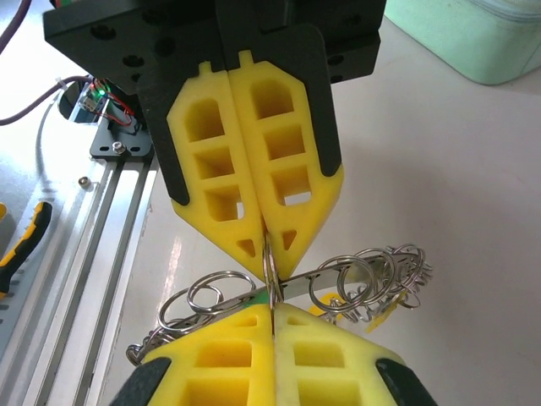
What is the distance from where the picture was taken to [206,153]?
95 millimetres

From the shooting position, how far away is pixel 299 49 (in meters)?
0.09

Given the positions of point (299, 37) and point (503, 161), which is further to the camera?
point (503, 161)

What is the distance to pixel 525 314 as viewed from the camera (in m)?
0.27

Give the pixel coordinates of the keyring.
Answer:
(334, 271)

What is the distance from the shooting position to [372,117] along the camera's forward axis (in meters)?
0.38

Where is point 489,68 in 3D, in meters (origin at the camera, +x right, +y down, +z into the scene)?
(0.254, -0.154, 0.378)

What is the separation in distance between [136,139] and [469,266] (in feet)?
1.17

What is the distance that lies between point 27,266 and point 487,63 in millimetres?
526

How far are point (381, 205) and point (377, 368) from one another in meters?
0.28

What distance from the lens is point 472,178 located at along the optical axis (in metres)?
0.34

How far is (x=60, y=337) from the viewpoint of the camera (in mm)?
275

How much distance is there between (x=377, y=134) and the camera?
14.52 inches

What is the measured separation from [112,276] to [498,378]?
32.6 centimetres

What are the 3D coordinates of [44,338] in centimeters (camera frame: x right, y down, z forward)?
(-18.8, 11.3, 27.5)

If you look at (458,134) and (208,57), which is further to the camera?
(458,134)

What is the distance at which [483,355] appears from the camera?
25.5 cm

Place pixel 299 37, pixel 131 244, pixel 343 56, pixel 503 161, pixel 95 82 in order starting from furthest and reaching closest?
pixel 95 82 → pixel 503 161 → pixel 131 244 → pixel 343 56 → pixel 299 37
